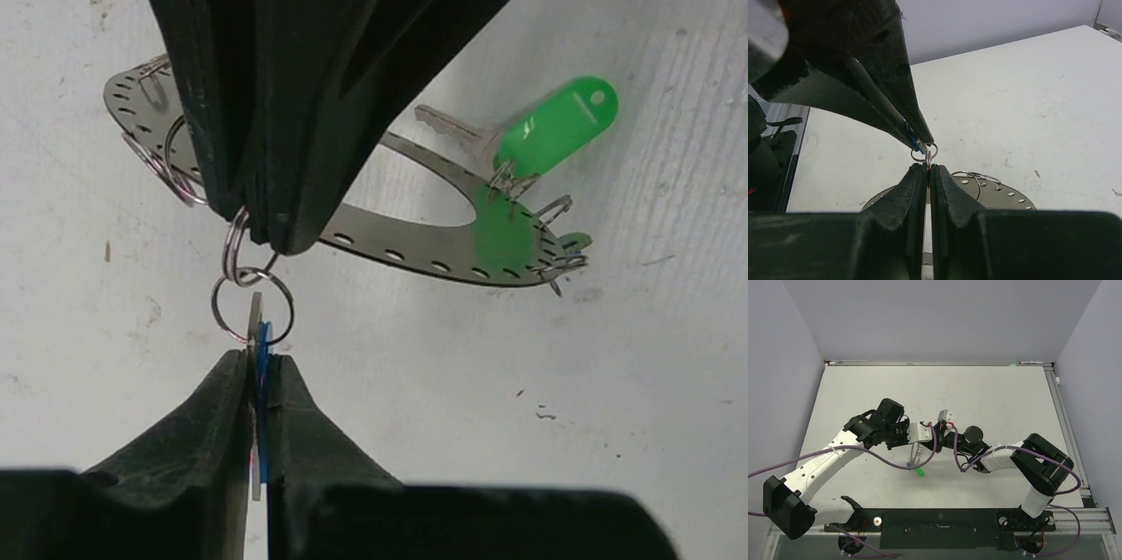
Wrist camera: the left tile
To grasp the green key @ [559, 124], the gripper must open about 2.4 cm.
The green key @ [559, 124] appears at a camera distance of 24.0 cm.
